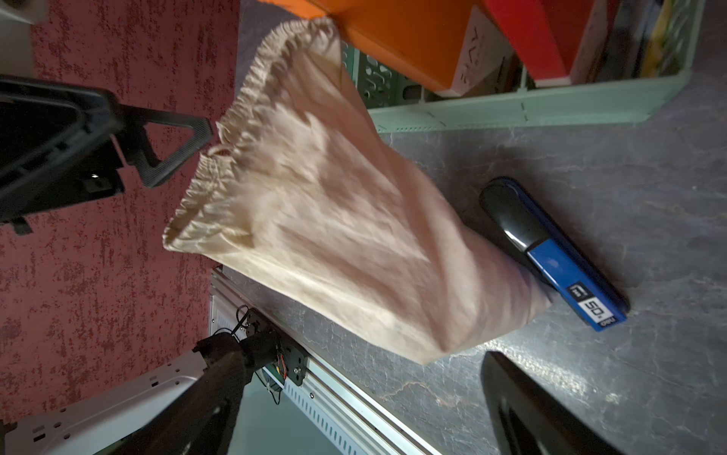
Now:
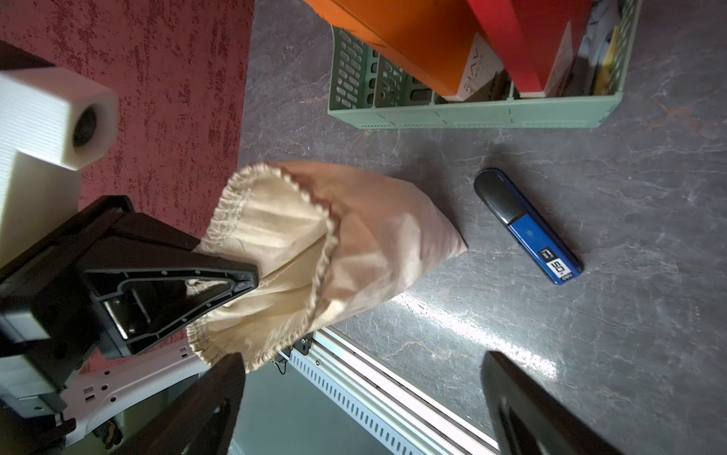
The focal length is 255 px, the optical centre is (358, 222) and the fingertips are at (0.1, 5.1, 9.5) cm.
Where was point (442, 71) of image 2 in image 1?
[429, 59]
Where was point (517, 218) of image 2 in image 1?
[538, 243]
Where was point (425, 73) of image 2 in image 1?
[404, 62]
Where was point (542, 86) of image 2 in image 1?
[567, 69]
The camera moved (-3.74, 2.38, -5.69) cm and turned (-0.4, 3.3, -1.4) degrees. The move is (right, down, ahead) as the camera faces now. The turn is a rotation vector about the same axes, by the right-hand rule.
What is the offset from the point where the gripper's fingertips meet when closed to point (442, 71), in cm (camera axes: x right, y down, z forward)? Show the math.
In image 1: (429, 59)
Lens distortion: small
With the camera's turn undone = (429, 59) rotated by (0.4, -3.3, 1.4) degrees = (418, 60)
Shift in x = 418 - 442 = -24 px
Pixels from centre = 418 - 358 = 60 px
Depth = (focal length × move right - pixels from centre × move ahead) / shift = (255 × (-3.74) - 60 × (-5.69)) / (-24) = (-953.7 - (-341.4)) / (-24) = -612.3 / (-24) = 25.5 cm
Right of the camera ≈ 8.4 cm
Down from the camera ≈ -14.0 cm
From the fingertips = (right, down, depth) - fingertips = (8.4, -14.0, 25.5) - (0.1, 5.1, 9.5) = (8.3, -19.1, 16.0) cm
Between the fingers? no
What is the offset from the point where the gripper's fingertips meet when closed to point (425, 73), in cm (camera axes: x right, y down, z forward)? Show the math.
In image 1: (404, 62)
Lens distortion: small
With the camera's turn undone = (404, 62) rotated by (0.4, -3.3, 1.4) degrees = (393, 62)
Shift in x = 393 - 425 = -32 px
Pixels from centre = 393 - 358 = 35 px
Depth = (focal length × move right - pixels from centre × move ahead) / shift = (255 × (-3.74) - 35 × (-5.69)) / (-32) = (-953.7 - (-199.15)) / (-32) = -754.55 / (-32) = 23.6 cm
Right of the camera ≈ 6.2 cm
Down from the camera ≈ -12.8 cm
From the fingertips = (right, down, depth) - fingertips = (6.2, -12.8, 23.6) - (0.1, 5.1, 9.5) = (6.1, -17.9, 14.1) cm
Between the fingers? no
